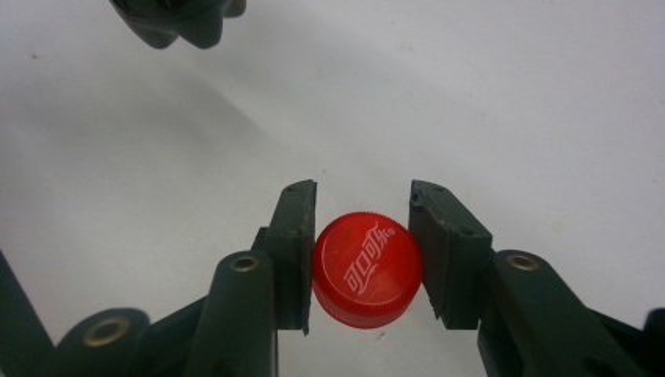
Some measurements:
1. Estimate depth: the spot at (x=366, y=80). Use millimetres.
It's about 233 millimetres away.
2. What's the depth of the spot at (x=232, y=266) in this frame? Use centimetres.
About 6.9 centimetres.
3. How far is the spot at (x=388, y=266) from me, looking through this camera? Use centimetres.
I'd say 8.4 centimetres.
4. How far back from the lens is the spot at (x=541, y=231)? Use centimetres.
18.0 centimetres.
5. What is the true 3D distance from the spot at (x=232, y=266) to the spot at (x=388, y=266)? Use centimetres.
~3.7 centimetres
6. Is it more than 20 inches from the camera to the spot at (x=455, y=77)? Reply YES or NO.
NO
